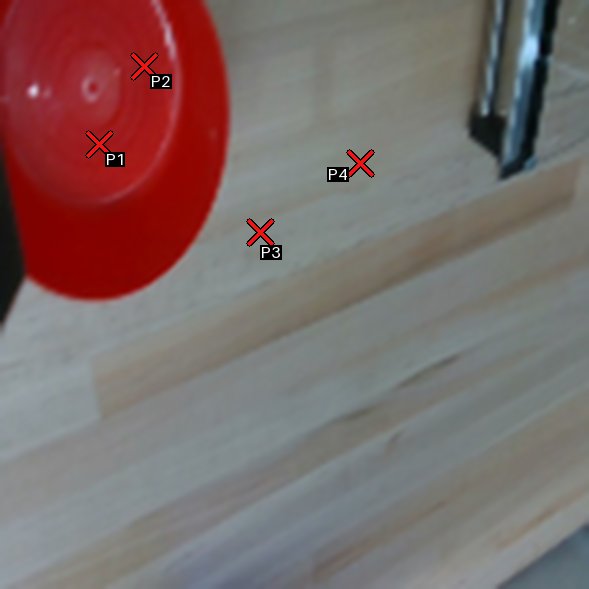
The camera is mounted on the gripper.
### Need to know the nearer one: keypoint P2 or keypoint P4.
keypoint P2

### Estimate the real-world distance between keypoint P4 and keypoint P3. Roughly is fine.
~77 mm

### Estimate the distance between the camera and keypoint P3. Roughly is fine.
~365 mm

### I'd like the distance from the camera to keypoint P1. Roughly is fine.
~304 mm

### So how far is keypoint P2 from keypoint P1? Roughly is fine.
~40 mm

